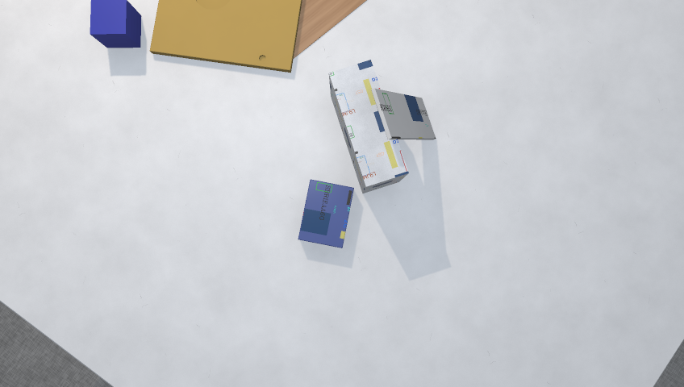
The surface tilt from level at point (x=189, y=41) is 0°.
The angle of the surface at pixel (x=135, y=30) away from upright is 0°.
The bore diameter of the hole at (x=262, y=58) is 0.8 centimeters.
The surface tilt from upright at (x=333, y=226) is 90°.
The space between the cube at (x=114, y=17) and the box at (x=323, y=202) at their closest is 26.2 centimeters.
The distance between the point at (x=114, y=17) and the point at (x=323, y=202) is 31.3 centimeters.
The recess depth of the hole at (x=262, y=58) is 0.3 centimeters.
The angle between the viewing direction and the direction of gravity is 5°.
